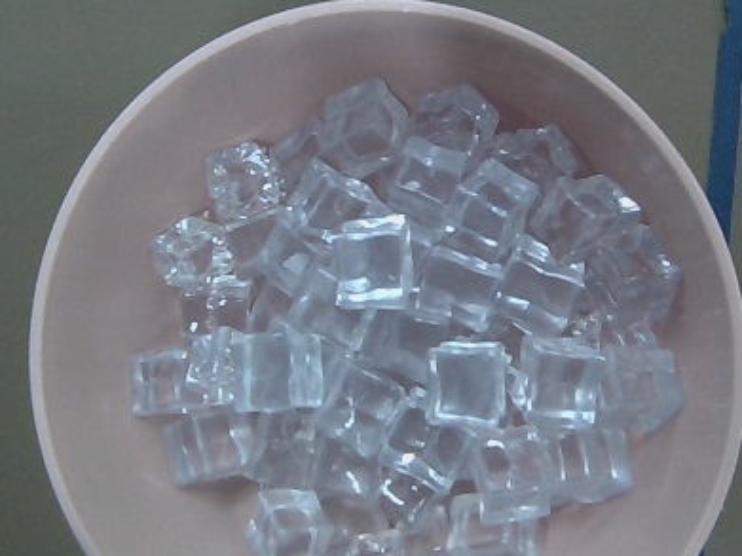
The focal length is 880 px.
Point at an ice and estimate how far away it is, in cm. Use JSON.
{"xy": [291, 530], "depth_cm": 29.4}
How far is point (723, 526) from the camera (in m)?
0.328
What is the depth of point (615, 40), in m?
0.328
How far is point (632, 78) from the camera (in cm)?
32.8
